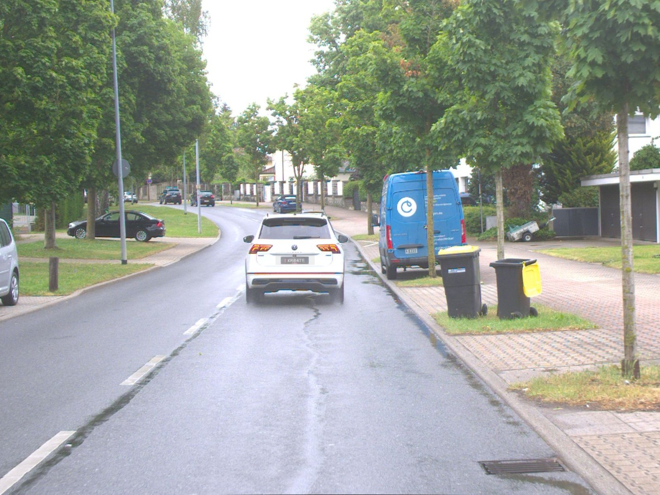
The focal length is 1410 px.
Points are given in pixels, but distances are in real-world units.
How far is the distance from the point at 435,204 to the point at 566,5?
22.0m

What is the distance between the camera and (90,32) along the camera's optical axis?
42.1m

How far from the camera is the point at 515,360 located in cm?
1525

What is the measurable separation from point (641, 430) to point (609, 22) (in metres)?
3.27

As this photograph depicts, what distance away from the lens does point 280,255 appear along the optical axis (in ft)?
81.7

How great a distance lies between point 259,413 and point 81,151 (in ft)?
98.8

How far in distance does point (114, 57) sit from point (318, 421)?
32.7 meters

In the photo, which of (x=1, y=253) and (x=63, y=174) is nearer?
(x=1, y=253)

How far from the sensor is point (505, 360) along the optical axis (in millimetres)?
15287

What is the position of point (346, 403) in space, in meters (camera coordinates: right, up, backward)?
(0.14, -1.33, -12.10)

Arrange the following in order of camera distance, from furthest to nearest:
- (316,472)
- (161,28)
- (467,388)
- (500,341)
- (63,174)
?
(161,28)
(63,174)
(500,341)
(467,388)
(316,472)

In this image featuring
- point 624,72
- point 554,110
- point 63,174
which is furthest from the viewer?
point 63,174

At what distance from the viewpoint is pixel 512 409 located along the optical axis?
11602 millimetres

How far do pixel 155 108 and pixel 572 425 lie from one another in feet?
141

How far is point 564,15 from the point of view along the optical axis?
473 inches

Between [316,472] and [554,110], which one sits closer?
[316,472]

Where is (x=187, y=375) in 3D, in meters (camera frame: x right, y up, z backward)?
(-1.45, -1.29, -14.40)

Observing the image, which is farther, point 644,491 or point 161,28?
point 161,28

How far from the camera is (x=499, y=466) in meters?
9.12

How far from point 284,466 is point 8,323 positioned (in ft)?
45.0

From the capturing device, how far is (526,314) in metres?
19.9

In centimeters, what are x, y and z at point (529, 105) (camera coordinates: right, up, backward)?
(289, 204, -2042)

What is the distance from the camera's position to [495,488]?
825cm
